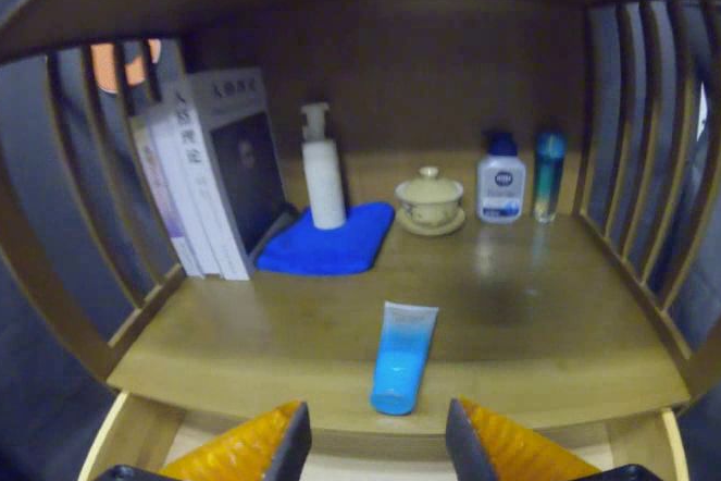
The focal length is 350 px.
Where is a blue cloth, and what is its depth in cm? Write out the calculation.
Pixel: (311, 250)
Opposite edges: (265, 247), (384, 236)
Apparent size = sqrt((384 - 265)**2 + (247 - 236)**2) = 120 px
True size ~ 14.3 cm
Distance = focal length * true size / apparent size = 350 * 14.3 / 120 = 41.7 cm
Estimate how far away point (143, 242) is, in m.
0.327
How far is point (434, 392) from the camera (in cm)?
23.5
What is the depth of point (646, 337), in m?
0.240
